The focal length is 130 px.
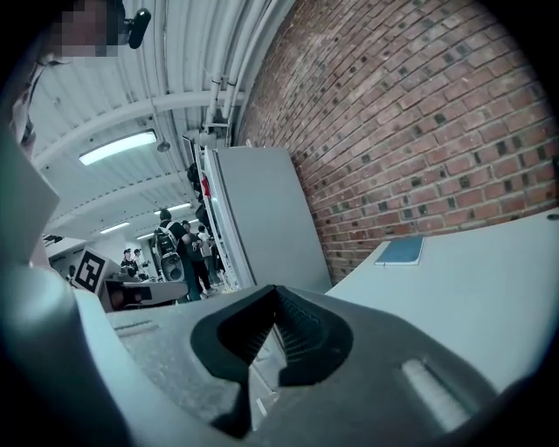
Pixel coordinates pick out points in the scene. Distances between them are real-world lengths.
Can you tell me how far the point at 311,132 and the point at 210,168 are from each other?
64.6 centimetres

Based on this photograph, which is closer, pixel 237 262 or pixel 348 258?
pixel 237 262

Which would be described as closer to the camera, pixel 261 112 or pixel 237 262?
pixel 237 262

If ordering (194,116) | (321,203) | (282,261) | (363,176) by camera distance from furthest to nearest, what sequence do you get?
1. (194,116)
2. (321,203)
3. (282,261)
4. (363,176)

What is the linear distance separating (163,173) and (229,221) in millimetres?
3312

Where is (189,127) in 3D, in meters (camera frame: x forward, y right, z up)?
(1.651, -1.438, 1.570)

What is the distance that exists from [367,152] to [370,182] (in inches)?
5.50

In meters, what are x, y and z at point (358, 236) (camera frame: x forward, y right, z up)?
(0.669, 0.455, -0.071)

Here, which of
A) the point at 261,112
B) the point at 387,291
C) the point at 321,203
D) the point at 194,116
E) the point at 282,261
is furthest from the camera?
the point at 194,116

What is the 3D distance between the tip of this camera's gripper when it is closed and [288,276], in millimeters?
663

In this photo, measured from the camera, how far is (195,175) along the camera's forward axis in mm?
1101

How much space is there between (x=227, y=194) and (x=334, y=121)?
68.8 centimetres

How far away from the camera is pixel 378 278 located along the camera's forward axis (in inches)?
12.37

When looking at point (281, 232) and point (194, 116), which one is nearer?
point (281, 232)

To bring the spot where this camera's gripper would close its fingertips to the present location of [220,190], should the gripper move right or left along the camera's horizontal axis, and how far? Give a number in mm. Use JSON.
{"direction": "left", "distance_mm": 276}

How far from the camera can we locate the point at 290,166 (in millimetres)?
860

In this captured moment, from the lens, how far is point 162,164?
2206mm

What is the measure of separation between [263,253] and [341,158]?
65.5cm

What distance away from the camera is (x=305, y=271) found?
30.43 inches

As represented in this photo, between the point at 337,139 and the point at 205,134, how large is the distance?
1.912 meters

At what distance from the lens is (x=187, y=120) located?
4.902 ft

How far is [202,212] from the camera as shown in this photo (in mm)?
1089

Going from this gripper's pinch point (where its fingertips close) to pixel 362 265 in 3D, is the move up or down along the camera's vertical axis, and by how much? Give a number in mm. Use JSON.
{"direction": "down", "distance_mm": 104}

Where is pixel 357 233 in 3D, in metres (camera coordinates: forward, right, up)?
(0.670, 0.450, -0.056)

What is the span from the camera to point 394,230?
488 mm

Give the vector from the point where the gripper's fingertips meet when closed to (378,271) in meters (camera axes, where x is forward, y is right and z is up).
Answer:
(0.238, 0.328, -0.100)

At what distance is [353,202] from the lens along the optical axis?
2.118ft
